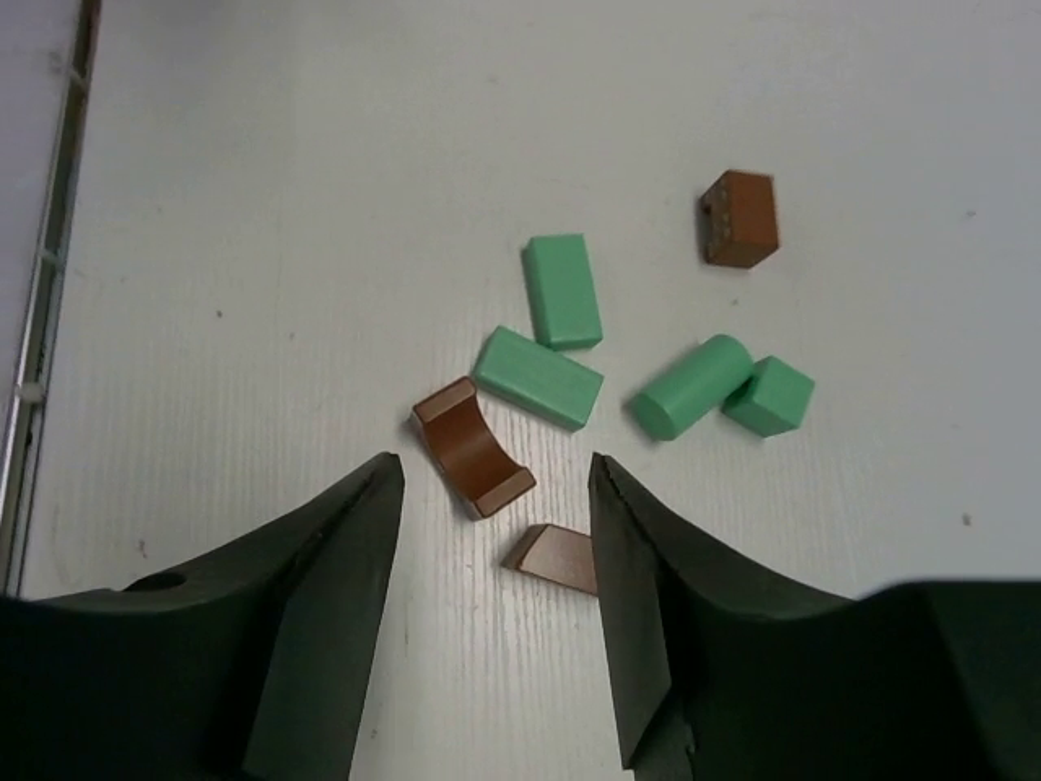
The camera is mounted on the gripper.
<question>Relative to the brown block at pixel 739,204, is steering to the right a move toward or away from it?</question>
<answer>toward</answer>
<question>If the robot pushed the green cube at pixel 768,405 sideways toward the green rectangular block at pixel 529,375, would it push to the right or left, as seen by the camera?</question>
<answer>left</answer>
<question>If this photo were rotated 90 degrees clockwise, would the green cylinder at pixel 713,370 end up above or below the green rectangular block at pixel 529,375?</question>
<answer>below</answer>
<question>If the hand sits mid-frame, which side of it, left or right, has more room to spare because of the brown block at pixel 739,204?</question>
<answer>left</answer>
